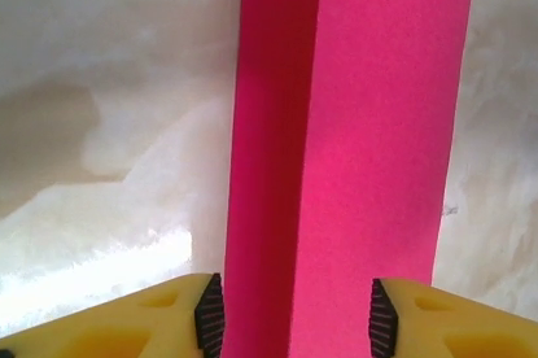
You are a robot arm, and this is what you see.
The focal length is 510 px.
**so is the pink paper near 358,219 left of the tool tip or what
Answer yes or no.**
no

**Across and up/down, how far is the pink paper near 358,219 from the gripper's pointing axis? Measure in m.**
right: 0.021 meters, down: 0.036 meters

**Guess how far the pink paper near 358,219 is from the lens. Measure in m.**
roughly 0.173 meters

